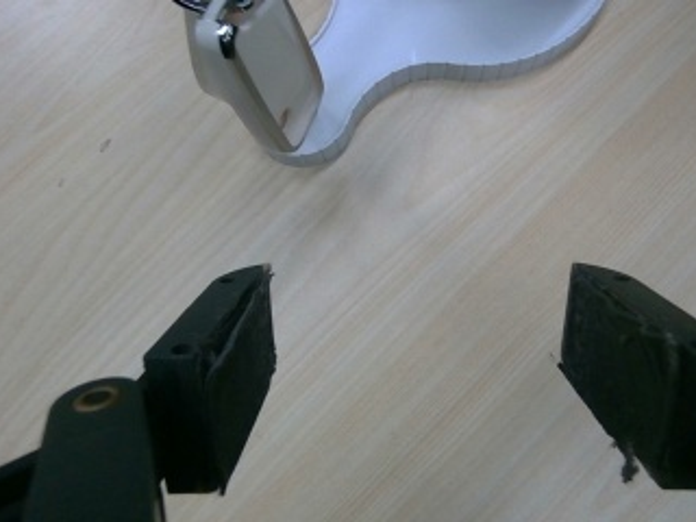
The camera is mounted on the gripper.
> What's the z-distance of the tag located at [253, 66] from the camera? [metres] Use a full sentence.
In this image, the depth of the tag located at [253, 66] is roughly 0.154 metres.
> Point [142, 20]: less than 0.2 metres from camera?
no
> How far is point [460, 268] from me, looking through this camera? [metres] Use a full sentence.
The z-distance from the camera to point [460, 268] is 0.253 metres.
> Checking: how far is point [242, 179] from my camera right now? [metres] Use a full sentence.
The camera's distance to point [242, 179] comes out to 0.275 metres.
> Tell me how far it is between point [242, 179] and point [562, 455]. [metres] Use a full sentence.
The vector from point [242, 179] to point [562, 455] has a length of 0.227 metres.
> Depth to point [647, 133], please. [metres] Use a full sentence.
The range from the camera to point [647, 133] is 0.253 metres.
